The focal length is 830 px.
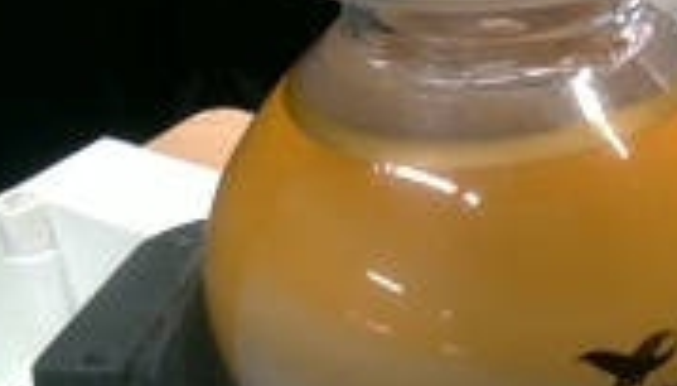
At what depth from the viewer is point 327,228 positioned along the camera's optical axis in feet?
0.23

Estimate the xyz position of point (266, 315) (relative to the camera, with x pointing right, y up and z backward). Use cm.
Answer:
(-0.6, -1.1, -7.4)

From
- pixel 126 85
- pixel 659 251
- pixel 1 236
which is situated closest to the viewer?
pixel 659 251

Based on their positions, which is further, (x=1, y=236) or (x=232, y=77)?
(x=232, y=77)

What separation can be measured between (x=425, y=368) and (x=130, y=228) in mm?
291

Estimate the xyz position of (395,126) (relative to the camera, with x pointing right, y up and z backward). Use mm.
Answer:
(5, 6, -70)

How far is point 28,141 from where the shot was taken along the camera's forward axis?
4.270 feet

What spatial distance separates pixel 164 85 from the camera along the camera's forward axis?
1.50 meters

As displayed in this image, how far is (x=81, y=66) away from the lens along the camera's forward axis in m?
1.35

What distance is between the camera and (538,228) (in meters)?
0.06

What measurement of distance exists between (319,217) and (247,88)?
1.50m

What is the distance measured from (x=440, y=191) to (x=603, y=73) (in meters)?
0.02

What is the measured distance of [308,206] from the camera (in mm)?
72

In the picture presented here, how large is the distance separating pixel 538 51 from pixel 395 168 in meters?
0.01

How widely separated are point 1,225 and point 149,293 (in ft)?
1.00

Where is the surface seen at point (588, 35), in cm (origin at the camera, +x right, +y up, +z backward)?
(2.1, 1.3, -6.8)

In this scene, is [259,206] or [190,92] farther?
[190,92]

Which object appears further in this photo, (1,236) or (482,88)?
(1,236)

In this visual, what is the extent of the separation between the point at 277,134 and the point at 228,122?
54.9 centimetres

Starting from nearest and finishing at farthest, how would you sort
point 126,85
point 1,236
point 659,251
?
point 659,251
point 1,236
point 126,85

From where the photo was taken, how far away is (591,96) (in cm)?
6.7

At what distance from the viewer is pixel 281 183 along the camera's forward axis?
7.6 cm

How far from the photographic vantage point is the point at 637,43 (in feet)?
0.23
